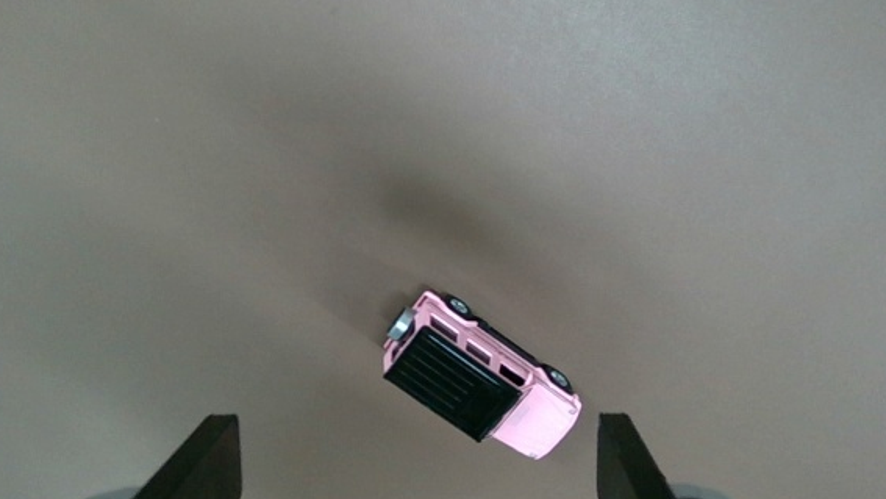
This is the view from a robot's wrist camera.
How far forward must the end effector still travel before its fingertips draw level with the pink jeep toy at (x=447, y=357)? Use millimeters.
That'd be 172 mm.
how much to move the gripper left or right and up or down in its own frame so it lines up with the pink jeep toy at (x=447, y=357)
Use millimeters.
The gripper should go 4 mm right and 43 mm down.
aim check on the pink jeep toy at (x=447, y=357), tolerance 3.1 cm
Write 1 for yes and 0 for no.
0
